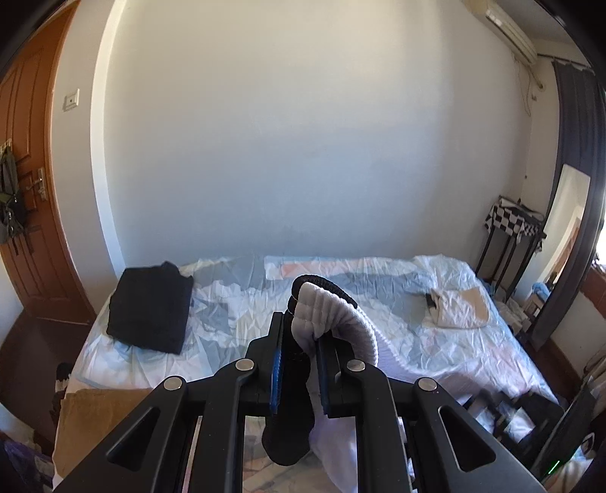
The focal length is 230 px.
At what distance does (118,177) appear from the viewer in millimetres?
767

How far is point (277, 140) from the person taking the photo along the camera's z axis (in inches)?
34.94

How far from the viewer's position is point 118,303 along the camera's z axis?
50.3 cm

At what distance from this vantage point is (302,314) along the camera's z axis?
0.097m

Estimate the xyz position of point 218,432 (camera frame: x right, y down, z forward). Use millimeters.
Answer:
(-22, 46, 46)

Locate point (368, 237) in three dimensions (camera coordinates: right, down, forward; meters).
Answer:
(0.379, -0.122, 1.236)

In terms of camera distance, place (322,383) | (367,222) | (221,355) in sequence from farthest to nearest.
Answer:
1. (367,222)
2. (221,355)
3. (322,383)

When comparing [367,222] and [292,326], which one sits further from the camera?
[367,222]

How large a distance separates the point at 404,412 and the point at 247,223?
1.053 metres

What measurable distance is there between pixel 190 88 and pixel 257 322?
37.05 inches

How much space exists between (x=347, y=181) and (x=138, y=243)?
1.088 metres

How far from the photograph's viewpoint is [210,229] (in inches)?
40.28

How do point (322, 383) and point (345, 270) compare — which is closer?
point (322, 383)

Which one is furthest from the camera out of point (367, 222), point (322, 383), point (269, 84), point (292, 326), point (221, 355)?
point (367, 222)

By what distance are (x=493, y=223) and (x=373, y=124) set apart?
49.28 inches

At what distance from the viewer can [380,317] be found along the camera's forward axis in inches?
28.30

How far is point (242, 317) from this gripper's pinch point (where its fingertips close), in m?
0.563

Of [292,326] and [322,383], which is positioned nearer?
[322,383]

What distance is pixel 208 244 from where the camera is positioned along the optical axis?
1.057 meters

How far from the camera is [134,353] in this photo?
0.460 meters

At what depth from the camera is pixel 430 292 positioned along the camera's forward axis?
777 mm

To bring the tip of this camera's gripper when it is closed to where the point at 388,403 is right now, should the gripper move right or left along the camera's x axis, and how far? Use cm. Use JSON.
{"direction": "right", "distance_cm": 2.7}

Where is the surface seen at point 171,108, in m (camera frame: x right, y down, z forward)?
(-0.533, -0.624, 0.694)

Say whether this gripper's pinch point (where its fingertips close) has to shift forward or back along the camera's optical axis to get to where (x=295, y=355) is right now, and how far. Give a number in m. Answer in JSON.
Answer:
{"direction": "back", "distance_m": 0.029}

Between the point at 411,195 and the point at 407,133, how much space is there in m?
0.351

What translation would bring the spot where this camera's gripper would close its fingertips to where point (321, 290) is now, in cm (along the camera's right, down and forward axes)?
(0.9, -2.2, -3.6)

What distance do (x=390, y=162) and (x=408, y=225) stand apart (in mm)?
402
